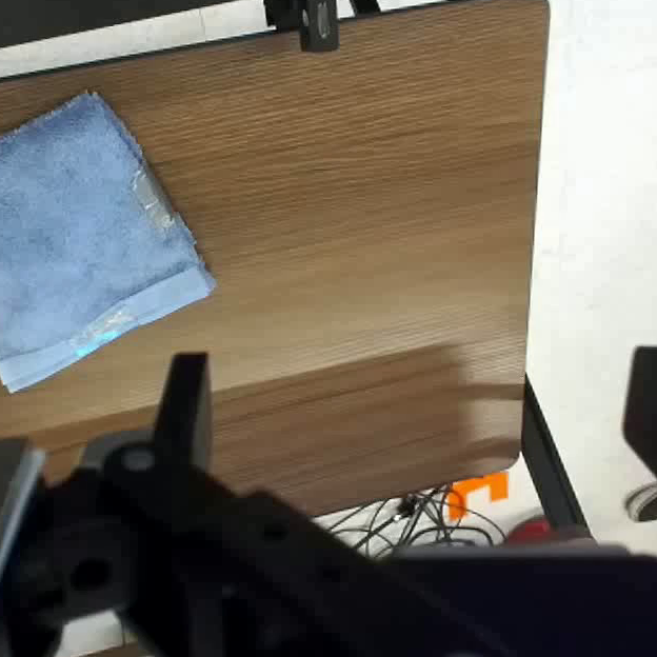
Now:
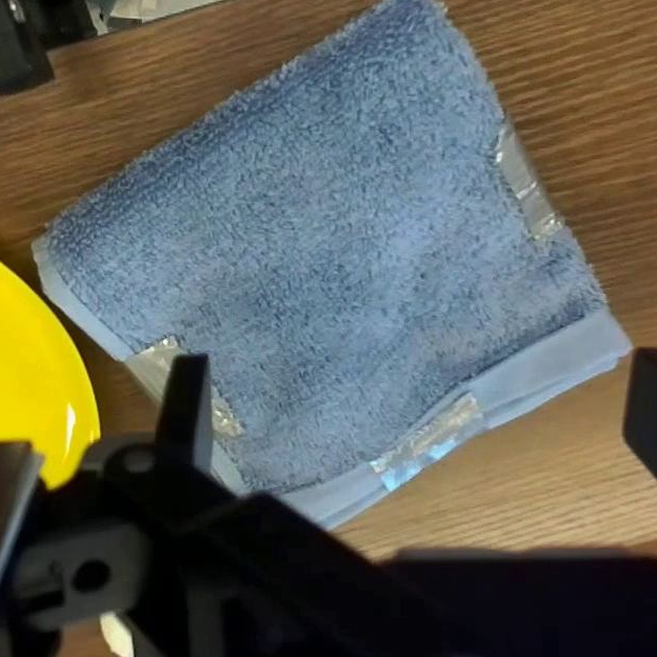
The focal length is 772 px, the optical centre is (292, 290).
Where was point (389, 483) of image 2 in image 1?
[79, 352]
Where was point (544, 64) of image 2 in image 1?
[170, 133]
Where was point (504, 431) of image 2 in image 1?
[156, 325]
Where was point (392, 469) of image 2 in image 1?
[80, 344]
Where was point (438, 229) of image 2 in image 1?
[102, 221]
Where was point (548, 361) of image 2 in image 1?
[164, 292]
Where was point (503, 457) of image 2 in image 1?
[156, 340]
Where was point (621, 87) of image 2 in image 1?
[214, 148]
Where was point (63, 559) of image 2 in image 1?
on the gripper
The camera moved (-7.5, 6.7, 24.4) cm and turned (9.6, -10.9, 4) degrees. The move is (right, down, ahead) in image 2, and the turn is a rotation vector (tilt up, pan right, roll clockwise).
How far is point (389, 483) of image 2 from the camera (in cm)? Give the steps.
Match in image 1: (79, 352)
Lens distortion: small
With the camera's turn undone = (79, 352) rotated by (-9.6, 10.9, -4) degrees = (237, 491)
Disparity in x = 237 − 389 = -152 px
Pixels from centre = 237 − 292 = -55 px
Depth = (focal length × move right − pixels from centre × move ahead) ÷ disparity = (772 × (-7.5) − (-55) × 24.4) ÷ (-152) = (-5790 − (-1342)) ÷ (-152) = -4448 ÷ (-152) = 29.3 cm
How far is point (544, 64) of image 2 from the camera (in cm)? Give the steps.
Match in image 1: (170, 133)
Lens distortion: small
With the camera's turn undone = (170, 133) rotated by (-9.6, 10.9, -4) degrees = (313, 269)
Disparity in x = 313 − 544 = -231 px
Pixels from centre = 313 − 292 = 21 px
Depth = (focal length × move right − pixels from centre × move ahead) ÷ disparity = (772 × (-7.5) − 21 × 24.4) ÷ (-231) = (-5790 − 512.4) ÷ (-231) = -6302.4 ÷ (-231) = 27.3 cm
